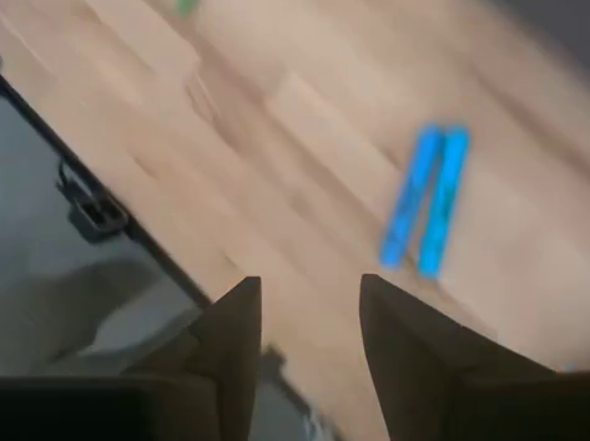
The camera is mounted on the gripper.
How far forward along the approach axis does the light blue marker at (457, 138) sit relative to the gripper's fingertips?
Something like 21.0 centimetres.
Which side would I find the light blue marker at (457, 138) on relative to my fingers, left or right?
Should be right.
